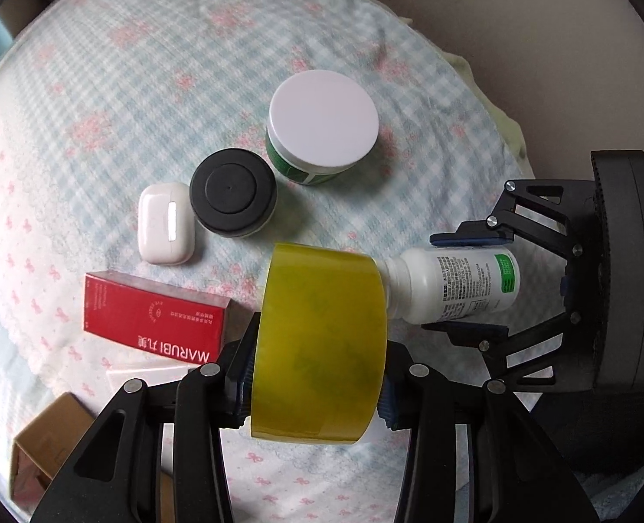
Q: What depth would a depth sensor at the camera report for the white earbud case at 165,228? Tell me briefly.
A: 16.4 centimeters or so.
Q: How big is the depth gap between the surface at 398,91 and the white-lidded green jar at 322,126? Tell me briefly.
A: Roughly 5.6 centimeters farther from the camera.
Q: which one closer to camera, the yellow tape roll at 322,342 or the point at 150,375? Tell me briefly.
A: The yellow tape roll, it seems.
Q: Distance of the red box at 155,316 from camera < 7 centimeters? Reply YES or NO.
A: NO
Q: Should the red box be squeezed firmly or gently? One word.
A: Gently
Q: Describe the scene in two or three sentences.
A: Two black grippers reach over a pale, checked and floral cloth, one holding a roll of yellow tape and the other near a white bottle lying on its side. Around them are a red box, a small white case, a black-lidded container and a white-lidded jar. An open brown cardboard box sits in the lower left corner.
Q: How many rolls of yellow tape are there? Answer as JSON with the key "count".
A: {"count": 1}
